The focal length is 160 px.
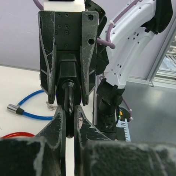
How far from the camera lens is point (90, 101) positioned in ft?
2.246

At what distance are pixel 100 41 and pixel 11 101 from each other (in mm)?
445

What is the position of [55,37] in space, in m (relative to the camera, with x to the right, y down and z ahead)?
(-0.044, -0.068, 0.210)

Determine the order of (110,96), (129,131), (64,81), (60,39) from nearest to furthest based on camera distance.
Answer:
(64,81) < (60,39) < (110,96) < (129,131)

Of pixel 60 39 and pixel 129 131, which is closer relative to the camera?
pixel 60 39

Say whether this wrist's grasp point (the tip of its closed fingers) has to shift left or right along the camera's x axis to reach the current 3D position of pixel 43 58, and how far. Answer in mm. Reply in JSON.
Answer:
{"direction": "left", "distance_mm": 43}

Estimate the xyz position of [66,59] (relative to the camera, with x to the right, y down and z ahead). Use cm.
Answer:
(-2.3, -3.1, 17.2)

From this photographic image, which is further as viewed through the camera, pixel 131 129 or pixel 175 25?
pixel 175 25

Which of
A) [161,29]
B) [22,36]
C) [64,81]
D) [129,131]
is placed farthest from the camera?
[22,36]

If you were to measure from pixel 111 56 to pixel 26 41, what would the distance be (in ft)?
1.863

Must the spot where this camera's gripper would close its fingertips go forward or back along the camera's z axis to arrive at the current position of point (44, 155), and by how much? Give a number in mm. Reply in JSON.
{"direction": "back", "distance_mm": 114}

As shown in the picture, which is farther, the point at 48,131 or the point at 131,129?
the point at 131,129

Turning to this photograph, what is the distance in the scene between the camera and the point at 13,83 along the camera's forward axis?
68.8 cm

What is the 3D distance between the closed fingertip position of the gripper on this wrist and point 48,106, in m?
0.489

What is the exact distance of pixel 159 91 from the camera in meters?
0.826

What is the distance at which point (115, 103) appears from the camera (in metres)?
0.551

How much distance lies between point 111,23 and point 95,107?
1.158 ft

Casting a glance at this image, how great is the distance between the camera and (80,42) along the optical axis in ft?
0.704

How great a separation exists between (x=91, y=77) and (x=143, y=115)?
520 millimetres

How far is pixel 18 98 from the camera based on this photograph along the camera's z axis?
62.0 cm

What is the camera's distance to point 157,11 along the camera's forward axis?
1.357 ft

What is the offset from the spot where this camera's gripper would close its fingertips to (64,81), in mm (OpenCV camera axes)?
(-6, -25, 0)

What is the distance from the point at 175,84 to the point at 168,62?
0.286 metres

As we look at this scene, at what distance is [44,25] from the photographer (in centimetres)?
19.2

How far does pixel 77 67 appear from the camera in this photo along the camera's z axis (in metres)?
0.164

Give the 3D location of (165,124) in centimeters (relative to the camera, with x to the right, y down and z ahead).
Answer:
(30.4, 14.4, 65.0)

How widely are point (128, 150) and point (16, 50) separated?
2.961 feet
